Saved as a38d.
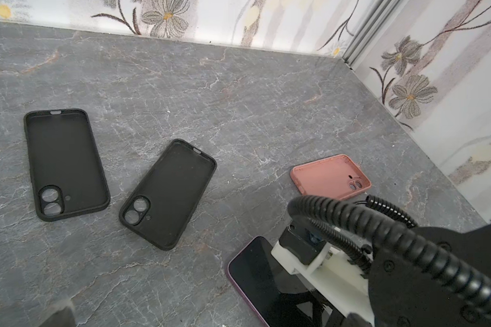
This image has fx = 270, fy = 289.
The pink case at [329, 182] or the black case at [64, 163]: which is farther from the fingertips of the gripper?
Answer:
The pink case.
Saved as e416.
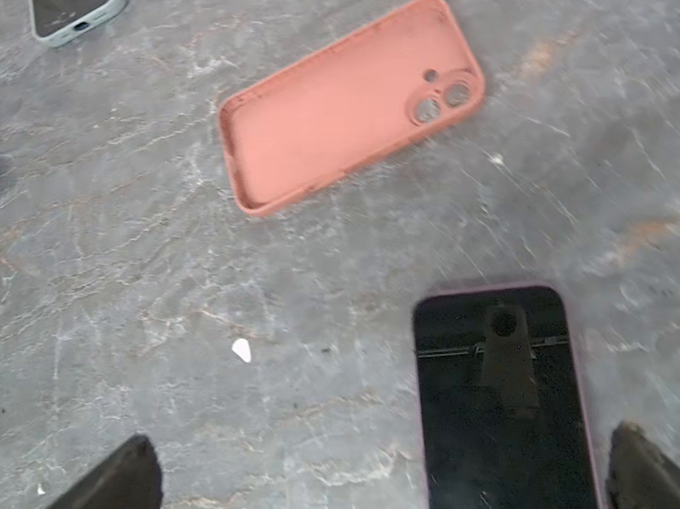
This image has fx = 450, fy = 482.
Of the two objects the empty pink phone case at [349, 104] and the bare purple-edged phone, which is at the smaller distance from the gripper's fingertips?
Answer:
The bare purple-edged phone.
